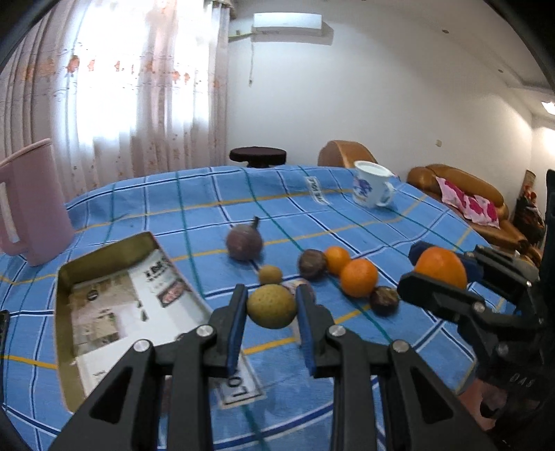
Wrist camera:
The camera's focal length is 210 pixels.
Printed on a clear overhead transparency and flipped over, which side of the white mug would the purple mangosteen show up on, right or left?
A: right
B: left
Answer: A
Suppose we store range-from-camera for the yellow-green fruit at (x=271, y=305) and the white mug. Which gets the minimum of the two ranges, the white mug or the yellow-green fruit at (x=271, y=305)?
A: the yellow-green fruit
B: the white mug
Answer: A
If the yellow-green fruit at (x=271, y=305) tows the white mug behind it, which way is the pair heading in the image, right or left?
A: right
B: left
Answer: B
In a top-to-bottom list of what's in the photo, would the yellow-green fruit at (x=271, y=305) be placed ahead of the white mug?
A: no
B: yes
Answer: A
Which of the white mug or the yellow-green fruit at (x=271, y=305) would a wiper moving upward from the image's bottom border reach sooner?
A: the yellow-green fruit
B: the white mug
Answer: A
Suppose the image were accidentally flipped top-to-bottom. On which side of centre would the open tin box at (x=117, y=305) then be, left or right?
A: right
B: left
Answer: B
